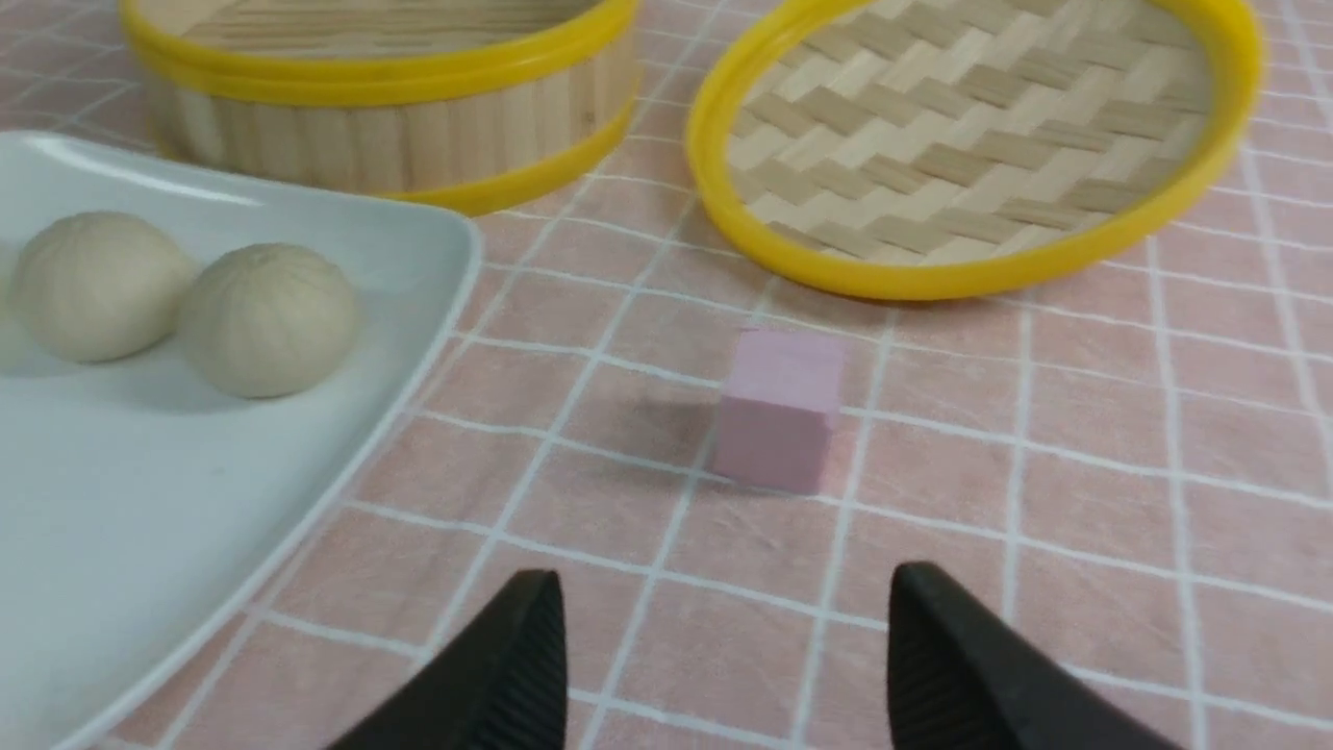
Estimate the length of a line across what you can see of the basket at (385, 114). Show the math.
Physical span ≈ 20.4 cm
Opposite edges: (153, 107), (634, 107)
Apparent span = 634 - 153 = 481 px
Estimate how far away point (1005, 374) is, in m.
0.334
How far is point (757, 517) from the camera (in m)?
0.282
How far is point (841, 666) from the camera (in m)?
0.246
